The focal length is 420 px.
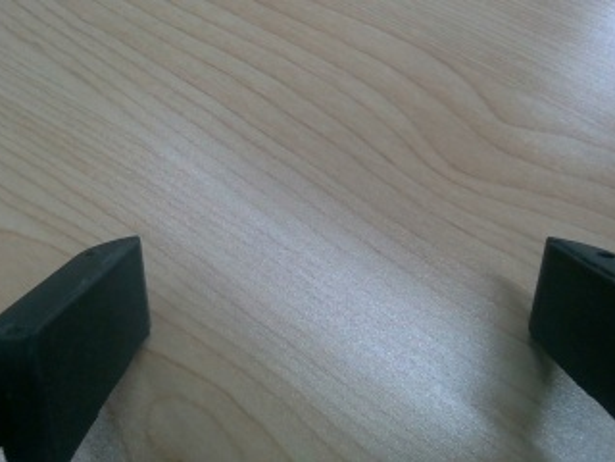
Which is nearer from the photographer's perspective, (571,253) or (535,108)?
(571,253)

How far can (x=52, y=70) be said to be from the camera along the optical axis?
13.6 cm

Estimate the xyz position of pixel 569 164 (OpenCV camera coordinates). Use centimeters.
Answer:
(7.5, -1.9, 12.0)

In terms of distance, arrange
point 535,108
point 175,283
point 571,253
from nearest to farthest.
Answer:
point 571,253 → point 175,283 → point 535,108

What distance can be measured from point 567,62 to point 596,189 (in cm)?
5.0

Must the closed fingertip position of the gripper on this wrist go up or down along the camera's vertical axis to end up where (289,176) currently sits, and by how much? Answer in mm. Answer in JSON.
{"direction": "up", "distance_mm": 22}

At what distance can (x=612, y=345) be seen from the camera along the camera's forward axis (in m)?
0.068

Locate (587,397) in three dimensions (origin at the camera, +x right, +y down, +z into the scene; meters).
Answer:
(0.061, 0.037, 0.092)

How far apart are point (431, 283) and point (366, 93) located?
0.064 meters

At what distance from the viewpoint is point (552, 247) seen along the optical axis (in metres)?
0.080

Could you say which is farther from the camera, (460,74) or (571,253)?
(460,74)

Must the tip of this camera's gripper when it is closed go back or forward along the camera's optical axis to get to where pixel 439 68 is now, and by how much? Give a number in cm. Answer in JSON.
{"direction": "forward", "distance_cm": 2.5}

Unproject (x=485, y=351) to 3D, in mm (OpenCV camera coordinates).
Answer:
(41, 28, 97)

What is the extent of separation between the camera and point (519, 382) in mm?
94

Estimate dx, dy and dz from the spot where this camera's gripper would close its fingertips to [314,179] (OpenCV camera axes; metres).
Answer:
(-0.005, -0.021, 0.005)

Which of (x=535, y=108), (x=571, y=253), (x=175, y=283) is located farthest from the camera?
(x=535, y=108)

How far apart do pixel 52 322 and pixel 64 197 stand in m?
0.069

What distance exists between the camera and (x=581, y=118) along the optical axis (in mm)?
128

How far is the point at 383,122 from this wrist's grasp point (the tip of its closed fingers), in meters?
0.045

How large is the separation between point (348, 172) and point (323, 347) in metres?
0.049

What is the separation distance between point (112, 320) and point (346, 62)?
10.8cm

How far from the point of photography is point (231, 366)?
95 mm

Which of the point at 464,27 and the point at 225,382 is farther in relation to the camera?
the point at 464,27

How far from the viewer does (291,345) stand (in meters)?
0.097

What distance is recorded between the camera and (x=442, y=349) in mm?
97

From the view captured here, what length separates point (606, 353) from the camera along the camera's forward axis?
2.74 inches

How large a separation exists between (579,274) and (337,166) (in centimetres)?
6.6
